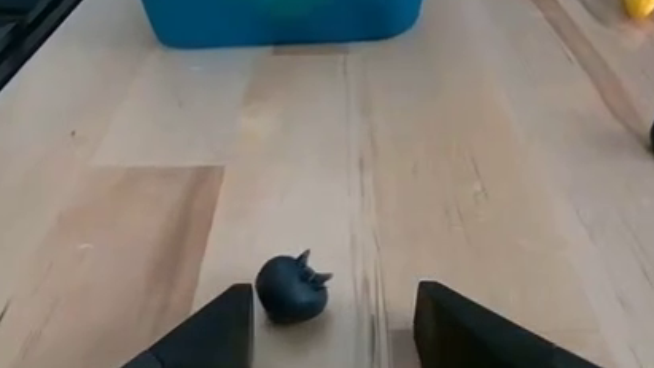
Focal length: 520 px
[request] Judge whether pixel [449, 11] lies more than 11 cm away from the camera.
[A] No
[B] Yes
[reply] B
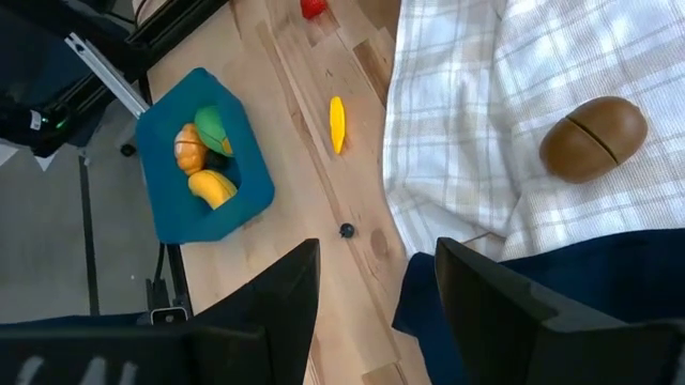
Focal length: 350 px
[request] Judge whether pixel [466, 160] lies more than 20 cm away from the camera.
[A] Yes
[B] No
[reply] A
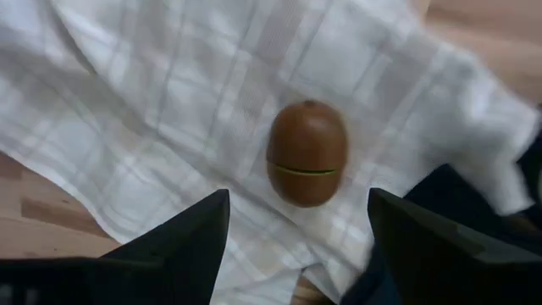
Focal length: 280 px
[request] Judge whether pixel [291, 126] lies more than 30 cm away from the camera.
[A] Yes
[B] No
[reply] B
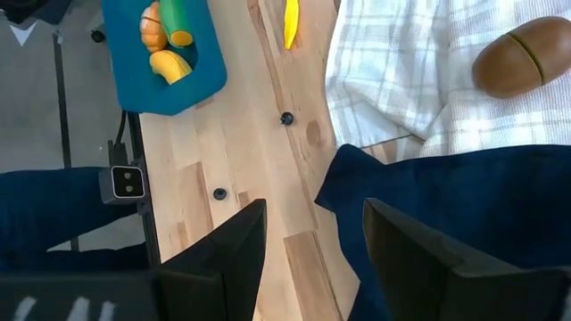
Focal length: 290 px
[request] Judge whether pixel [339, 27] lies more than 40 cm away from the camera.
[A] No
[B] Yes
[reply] A
